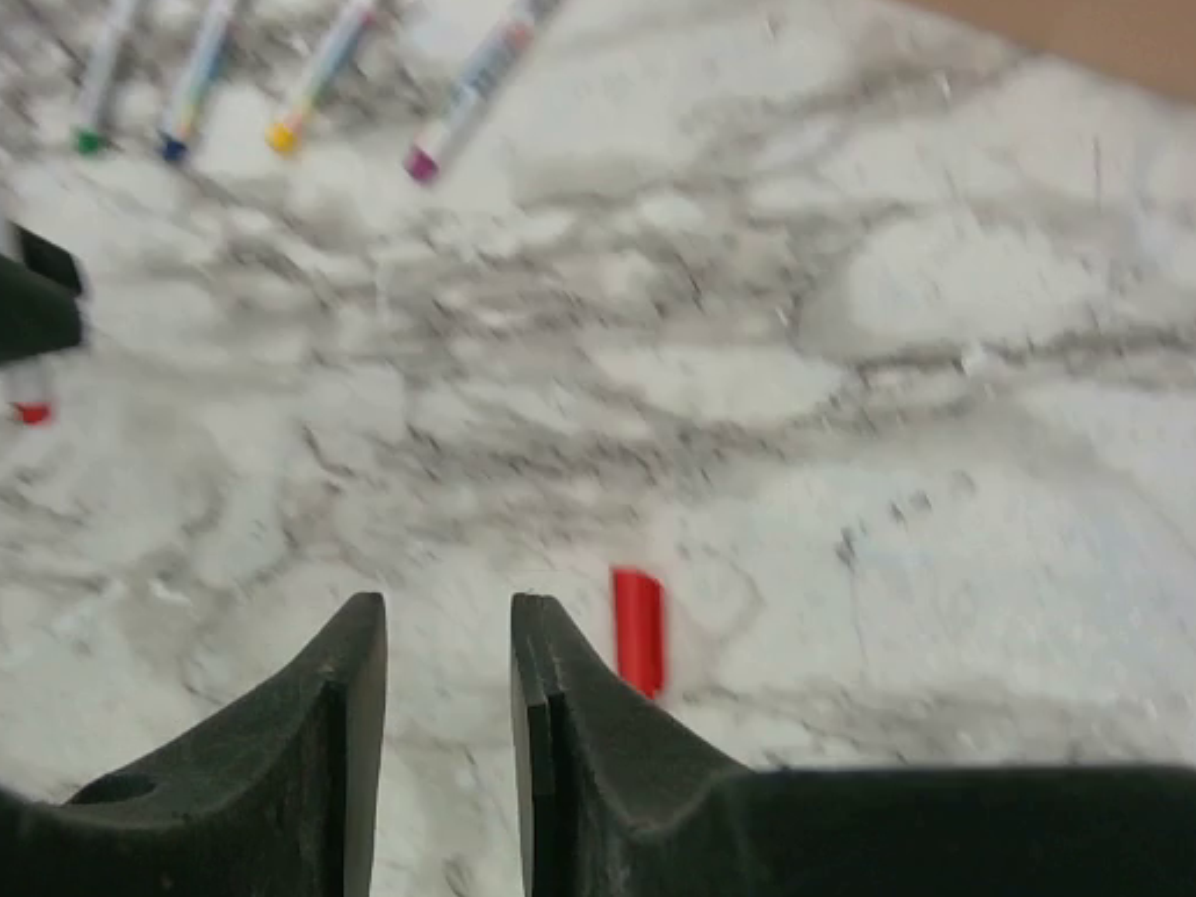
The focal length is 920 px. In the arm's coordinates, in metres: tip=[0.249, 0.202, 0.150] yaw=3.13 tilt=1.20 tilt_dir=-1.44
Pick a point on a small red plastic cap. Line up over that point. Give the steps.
Small red plastic cap: at (635, 589)
Spot straight below the gripper: (616, 682)
Offset right in the image ≈ 0.009 m
Offset up in the image ≈ 0.026 m
Image right, in the arm's axes = (cos(yaw), sin(yaw)) = (cos(3.13), sin(3.13)) = (-1.000, 0.012)
Image up, in the arm's axes = (-sin(yaw), cos(yaw)) = (-0.012, -1.000)
Move = offset right × image right + offset up × image up = 0.009 × (-1.000, 0.012) + 0.026 × (-0.012, -1.000) = (-0.009, -0.026) m
New position = tip + move = (0.249, 0.202) + (-0.009, -0.026) = (0.240, 0.176) m
Length of the move = √((-0.009)² + (-0.026)²) = 0.028 m
Lined up before moving (within 0.02 m)? 0.028 ≥ 0.02, so no
